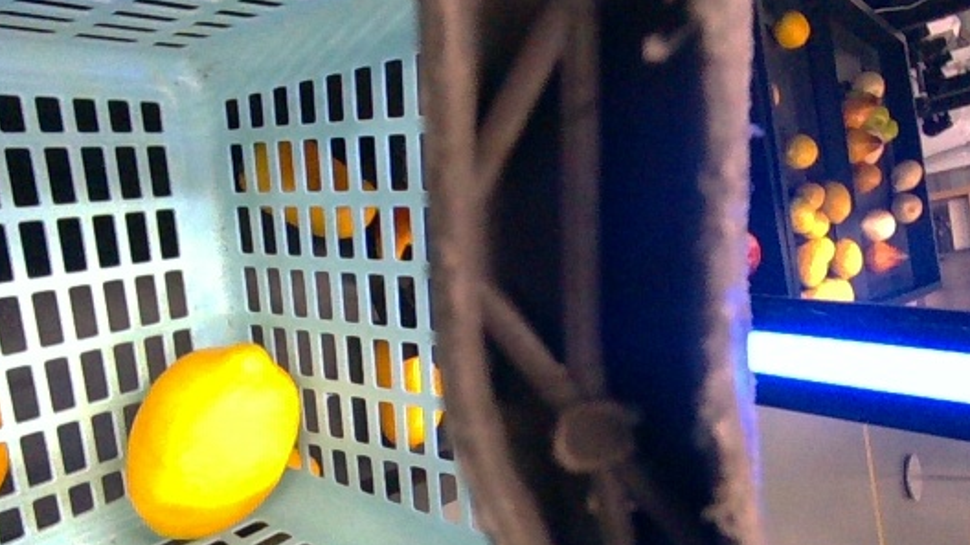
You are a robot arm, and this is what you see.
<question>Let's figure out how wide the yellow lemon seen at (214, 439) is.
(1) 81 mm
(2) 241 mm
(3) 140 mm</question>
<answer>1</answer>
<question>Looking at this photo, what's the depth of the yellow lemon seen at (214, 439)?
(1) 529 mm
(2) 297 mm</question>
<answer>2</answer>
